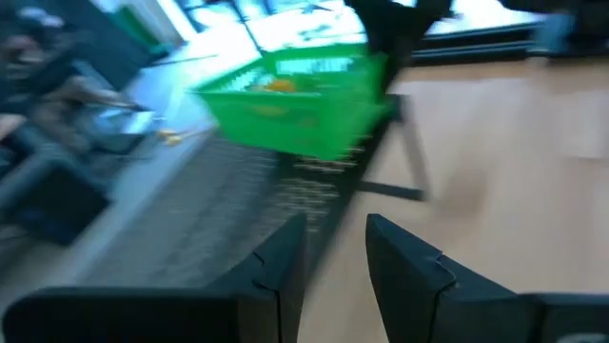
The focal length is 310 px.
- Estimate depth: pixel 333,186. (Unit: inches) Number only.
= 9.3
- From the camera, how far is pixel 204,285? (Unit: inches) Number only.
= 8.7
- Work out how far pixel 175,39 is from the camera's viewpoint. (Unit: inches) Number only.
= 170.9
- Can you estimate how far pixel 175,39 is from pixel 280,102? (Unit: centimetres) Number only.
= 488.2
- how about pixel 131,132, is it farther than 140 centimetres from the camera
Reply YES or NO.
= YES
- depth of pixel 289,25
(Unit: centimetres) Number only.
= 306.5
